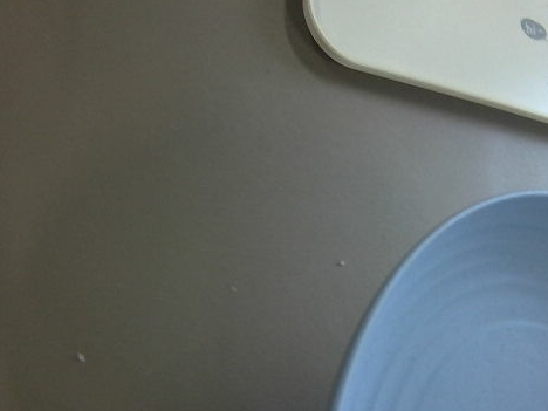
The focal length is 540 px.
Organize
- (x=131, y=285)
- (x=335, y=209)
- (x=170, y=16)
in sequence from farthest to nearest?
(x=335, y=209)
(x=170, y=16)
(x=131, y=285)

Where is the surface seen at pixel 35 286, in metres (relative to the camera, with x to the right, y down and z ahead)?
(-0.101, 0.034, 0.229)

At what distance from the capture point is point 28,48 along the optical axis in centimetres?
24.9

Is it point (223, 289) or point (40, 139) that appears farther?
point (223, 289)

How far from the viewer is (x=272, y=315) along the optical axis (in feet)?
0.903

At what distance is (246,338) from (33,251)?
0.106 metres

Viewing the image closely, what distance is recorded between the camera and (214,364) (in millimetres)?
257

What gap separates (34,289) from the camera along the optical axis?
0.750 ft

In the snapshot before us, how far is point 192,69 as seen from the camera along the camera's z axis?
283 mm

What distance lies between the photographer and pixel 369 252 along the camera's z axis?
1.017 feet

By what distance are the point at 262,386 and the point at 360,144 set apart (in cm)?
14.9

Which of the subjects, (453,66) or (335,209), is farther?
(453,66)

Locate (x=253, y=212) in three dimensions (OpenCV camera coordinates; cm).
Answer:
(-1.1, 0.4, 28.2)

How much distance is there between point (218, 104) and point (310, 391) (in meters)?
0.156

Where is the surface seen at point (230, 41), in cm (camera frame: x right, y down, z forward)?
(-2.3, -8.7, 29.7)

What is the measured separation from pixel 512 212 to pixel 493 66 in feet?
0.735

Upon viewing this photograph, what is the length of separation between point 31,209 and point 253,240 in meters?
0.105

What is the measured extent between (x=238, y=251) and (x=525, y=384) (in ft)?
0.463

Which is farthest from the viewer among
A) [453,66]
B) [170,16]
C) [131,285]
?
[453,66]

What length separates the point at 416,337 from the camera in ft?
0.612

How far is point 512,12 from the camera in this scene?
1.344ft

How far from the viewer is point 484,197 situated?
361mm
